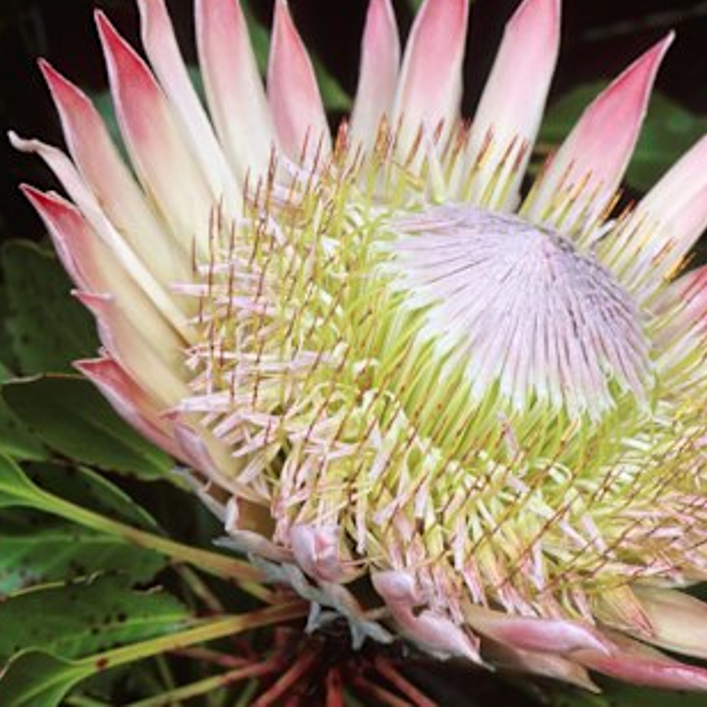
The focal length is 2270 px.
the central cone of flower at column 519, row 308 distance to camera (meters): 0.41
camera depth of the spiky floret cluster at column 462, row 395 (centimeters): 40
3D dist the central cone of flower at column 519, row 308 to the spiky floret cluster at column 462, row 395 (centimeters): 2
